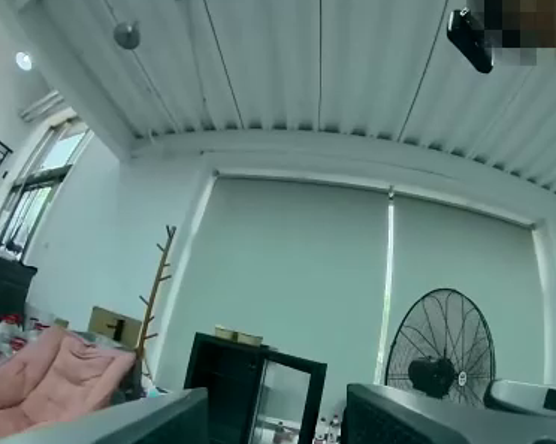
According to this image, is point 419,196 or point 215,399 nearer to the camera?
point 215,399

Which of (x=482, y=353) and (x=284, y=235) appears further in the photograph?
(x=284, y=235)

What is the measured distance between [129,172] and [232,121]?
1287mm

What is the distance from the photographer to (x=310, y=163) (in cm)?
206.8

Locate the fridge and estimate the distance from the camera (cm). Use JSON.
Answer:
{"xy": [215, 378], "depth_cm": 99.2}

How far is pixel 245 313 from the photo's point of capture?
163.6cm

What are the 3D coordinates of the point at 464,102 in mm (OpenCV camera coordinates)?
(1369, -988, 1394)

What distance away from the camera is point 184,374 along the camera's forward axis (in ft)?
4.727

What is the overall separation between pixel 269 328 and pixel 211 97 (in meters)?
2.025

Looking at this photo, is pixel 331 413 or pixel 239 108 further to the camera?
pixel 239 108

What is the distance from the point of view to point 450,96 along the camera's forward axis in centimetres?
140.5

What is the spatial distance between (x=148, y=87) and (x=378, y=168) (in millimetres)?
2197

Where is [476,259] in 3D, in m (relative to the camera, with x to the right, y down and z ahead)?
(1.754, 0.238, 1.598)

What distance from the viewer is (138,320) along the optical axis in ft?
4.750

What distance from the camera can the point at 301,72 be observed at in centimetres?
162.4

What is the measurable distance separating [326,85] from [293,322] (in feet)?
6.006

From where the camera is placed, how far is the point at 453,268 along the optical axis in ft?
5.235

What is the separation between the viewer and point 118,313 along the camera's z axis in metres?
1.558
